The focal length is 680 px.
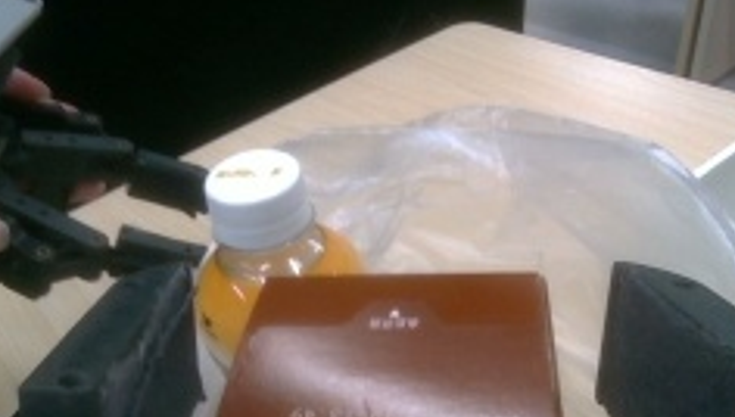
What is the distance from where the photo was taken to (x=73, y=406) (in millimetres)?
64

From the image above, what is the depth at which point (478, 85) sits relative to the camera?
595mm

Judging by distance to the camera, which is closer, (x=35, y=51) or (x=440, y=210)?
(x=440, y=210)

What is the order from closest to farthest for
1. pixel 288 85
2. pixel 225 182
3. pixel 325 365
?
1. pixel 325 365
2. pixel 225 182
3. pixel 288 85

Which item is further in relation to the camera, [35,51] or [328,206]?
[35,51]

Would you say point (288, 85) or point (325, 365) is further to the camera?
point (288, 85)

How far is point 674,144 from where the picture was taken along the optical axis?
487 millimetres

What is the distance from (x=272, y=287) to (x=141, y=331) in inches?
1.91

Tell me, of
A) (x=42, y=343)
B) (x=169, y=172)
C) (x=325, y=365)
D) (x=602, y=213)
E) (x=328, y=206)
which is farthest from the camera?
(x=42, y=343)

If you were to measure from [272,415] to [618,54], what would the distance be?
2116 mm

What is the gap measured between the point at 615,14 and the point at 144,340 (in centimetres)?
241.6

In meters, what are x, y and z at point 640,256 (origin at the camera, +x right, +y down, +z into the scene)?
(0.089, 0.016, 0.224)

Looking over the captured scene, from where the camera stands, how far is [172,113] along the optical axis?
4.484 ft

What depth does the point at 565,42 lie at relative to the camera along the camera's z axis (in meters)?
2.136

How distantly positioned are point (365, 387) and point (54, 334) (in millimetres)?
359

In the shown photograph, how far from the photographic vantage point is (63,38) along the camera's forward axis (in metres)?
1.174

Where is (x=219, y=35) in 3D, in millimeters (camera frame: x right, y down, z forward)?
(-297, -343, 1373)

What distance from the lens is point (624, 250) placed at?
0.230 metres

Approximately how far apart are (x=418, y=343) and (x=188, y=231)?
1.276ft

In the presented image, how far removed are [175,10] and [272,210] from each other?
1.209 meters

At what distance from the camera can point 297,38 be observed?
4.927 feet

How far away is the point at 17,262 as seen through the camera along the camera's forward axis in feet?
0.832

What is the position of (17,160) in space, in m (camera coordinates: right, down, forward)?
(-0.153, -0.021, 0.291)
